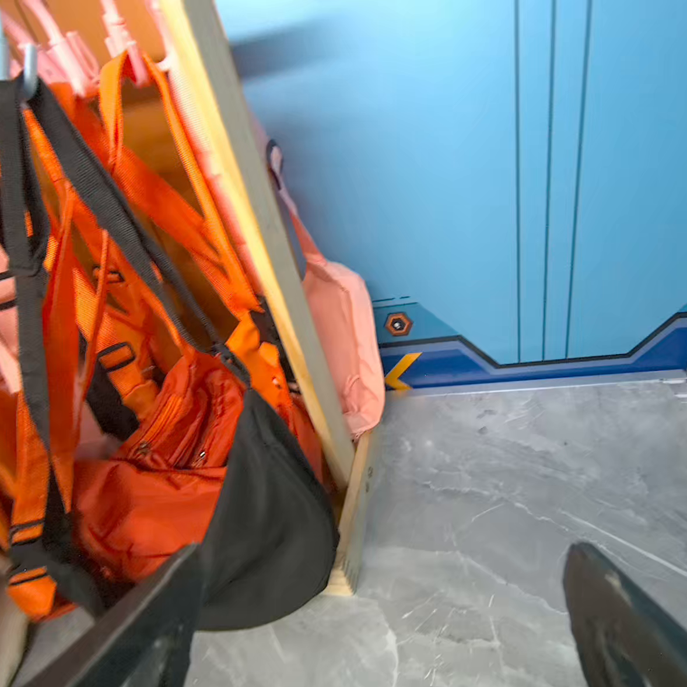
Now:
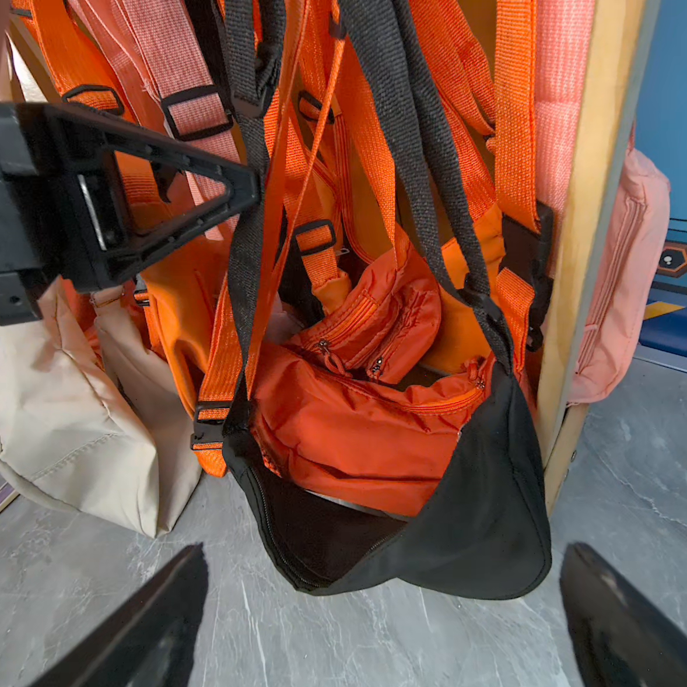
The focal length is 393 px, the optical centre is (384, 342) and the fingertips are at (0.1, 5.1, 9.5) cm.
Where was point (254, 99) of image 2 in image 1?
[28, 266]
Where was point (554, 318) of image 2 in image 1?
[292, 360]
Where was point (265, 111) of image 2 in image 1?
[38, 271]
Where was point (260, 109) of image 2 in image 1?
[34, 271]
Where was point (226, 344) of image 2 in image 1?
[33, 456]
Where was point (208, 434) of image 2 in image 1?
[27, 558]
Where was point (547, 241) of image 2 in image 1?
[269, 314]
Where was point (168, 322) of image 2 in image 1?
out of view
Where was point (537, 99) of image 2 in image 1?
[237, 242]
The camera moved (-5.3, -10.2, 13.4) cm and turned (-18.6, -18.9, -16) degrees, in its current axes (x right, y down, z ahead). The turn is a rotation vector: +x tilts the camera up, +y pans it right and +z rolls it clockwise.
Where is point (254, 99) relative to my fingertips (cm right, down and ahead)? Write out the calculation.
Same point in image 1: (28, 266)
Lens distortion: small, but non-square pixels can throw off triangulation
Depth ≈ 17.9 cm
Right of the camera ≈ -5.9 cm
Down from the camera ≈ -10.3 cm
Offset = (right, down, depth) - fingertips = (-5.9, -10.3, 17.9) - (0.1, 5.1, 9.5) = (-6.0, -15.4, 8.4) cm
Would the fingertips close on that exact spot? no
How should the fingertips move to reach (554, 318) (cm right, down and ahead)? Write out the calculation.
Same point in image 1: (292, 360)
Lens distortion: small
Corrected for the turn = (292, 360) rotated by (18.6, 18.9, 16) degrees = (439, 222)
Shift in x = 439 - 554 = -115 px
Pixels from centre = 439 - 384 = 55 px
Depth = (focal length × move right - pixels from centre × move ahead) / shift = (393 × (-5.3) - 55 × 13.4) / (-115) = (-2082.9 - 737) / (-115) = -2819.9 / (-115) = 24.5 cm
Right of the camera = (x - centre x) × depth / focal length = (554 - 384) × 24.5 / 393 = 10.6 cm
Down from the camera = (y - centre y) × depth / focal length = (318 - 342) × 24.5 / 393 = -1.5 cm
Offset = (right, down, depth) - fingertips = (10.6, -1.5, 24.5) - (0.1, 5.1, 9.5) = (10.5, -6.6, 15.0) cm
Would the fingertips close on that exact spot? no
